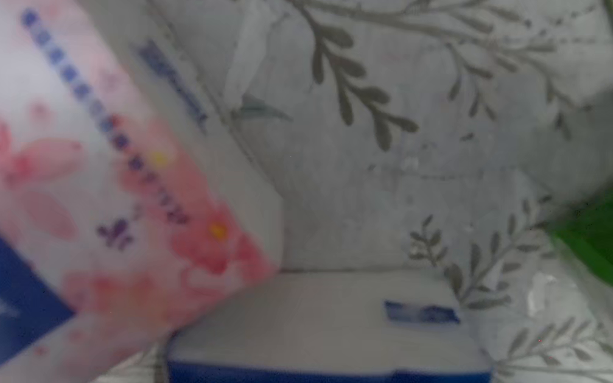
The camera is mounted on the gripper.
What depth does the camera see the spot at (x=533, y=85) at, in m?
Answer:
0.079 m
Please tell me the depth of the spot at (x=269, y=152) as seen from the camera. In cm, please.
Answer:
8.2 cm
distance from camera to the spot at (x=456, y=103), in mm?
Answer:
80 mm
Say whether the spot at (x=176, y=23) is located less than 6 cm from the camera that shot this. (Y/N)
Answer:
N
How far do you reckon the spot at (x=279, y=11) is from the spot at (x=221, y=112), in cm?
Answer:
2.1 cm
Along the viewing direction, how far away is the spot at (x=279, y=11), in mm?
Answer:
74 mm
